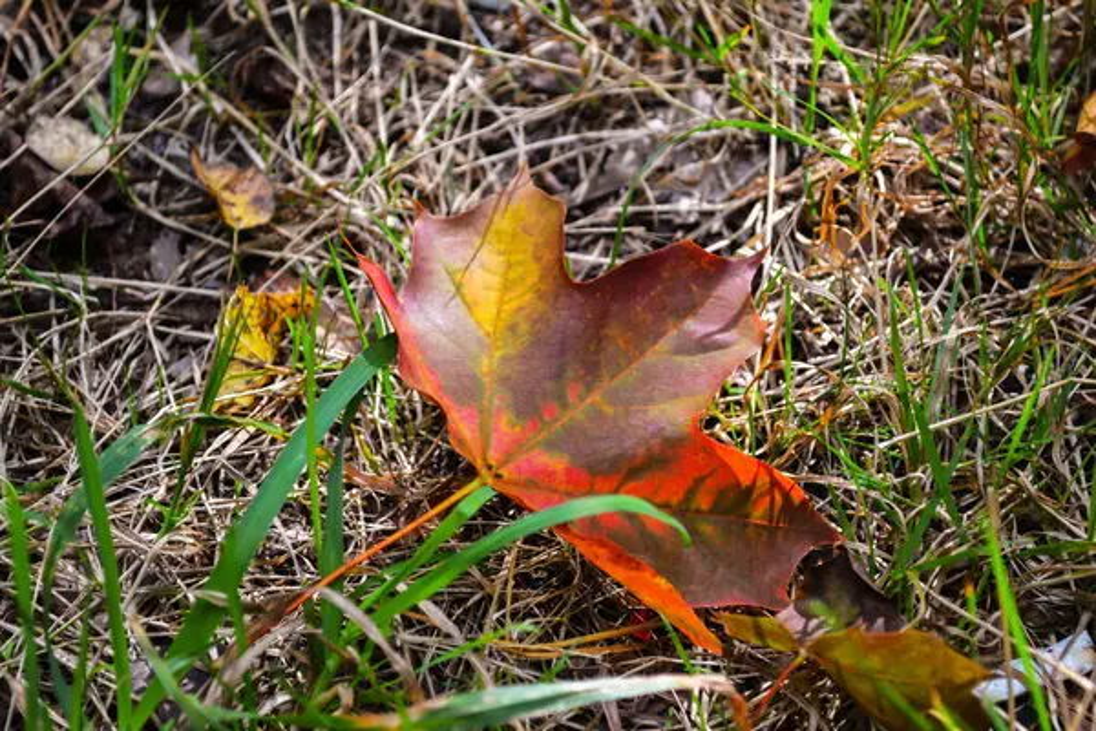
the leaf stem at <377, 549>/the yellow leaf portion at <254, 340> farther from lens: the yellow leaf portion
